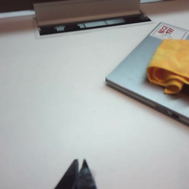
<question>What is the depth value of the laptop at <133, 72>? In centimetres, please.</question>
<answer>40 cm.</answer>
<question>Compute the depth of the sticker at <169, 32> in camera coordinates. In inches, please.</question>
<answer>21 in.</answer>
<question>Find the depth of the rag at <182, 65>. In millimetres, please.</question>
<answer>361 mm.</answer>
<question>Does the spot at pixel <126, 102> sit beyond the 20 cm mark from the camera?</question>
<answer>Yes.</answer>
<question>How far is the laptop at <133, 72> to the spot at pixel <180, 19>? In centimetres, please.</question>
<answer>37 cm.</answer>
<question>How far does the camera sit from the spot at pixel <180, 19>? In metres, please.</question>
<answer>0.62 m.</answer>
